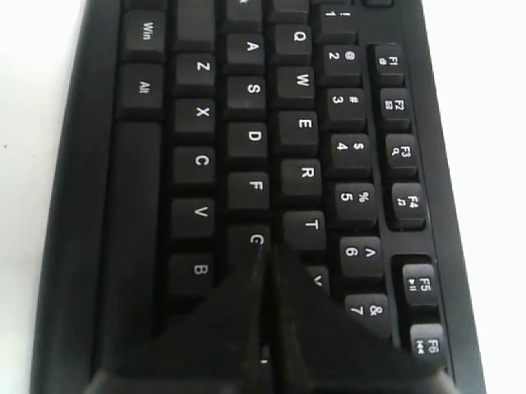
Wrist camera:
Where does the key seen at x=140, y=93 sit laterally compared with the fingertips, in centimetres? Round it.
5 centimetres to the left

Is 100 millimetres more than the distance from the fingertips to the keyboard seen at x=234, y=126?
Yes

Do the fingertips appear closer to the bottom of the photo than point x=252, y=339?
No

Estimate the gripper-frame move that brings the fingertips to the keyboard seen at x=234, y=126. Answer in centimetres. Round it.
1 centimetre to the left, 4 centimetres up and 4 centimetres forward

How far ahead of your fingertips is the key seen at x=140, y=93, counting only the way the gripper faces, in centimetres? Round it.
5 centimetres

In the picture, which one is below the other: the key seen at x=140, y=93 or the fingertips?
The fingertips

